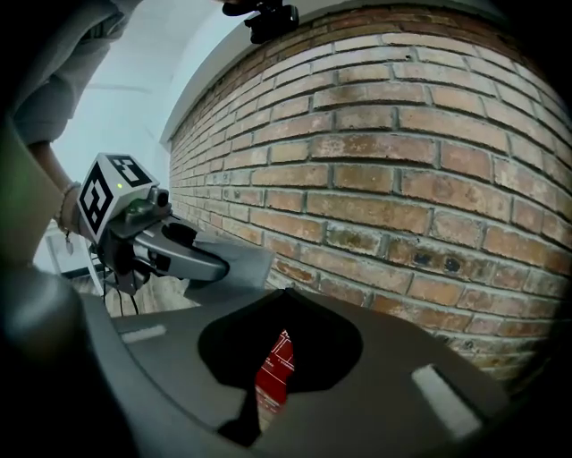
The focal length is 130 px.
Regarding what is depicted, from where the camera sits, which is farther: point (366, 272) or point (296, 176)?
point (296, 176)

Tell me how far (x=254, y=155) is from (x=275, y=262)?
32.1cm

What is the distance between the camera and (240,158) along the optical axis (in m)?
0.408

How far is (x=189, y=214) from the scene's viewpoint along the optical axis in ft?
2.665

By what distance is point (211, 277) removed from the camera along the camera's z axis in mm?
135

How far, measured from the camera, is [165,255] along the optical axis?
4.10 inches

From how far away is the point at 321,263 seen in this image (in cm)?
29.3

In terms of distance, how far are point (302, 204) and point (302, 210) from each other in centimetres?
1.4

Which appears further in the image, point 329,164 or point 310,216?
point 310,216

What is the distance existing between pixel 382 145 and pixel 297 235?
0.255m

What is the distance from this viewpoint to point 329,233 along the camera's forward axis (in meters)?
0.273

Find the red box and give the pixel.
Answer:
(273, 377)

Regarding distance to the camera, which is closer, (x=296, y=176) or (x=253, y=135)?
(x=296, y=176)

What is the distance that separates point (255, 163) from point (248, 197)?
10.5 cm

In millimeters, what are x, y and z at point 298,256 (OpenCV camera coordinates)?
(30, 76, 327)

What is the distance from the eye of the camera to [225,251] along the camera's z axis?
145mm

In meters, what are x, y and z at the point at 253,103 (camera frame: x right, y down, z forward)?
(-0.109, -0.397, 0.345)

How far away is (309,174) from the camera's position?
11.01 inches
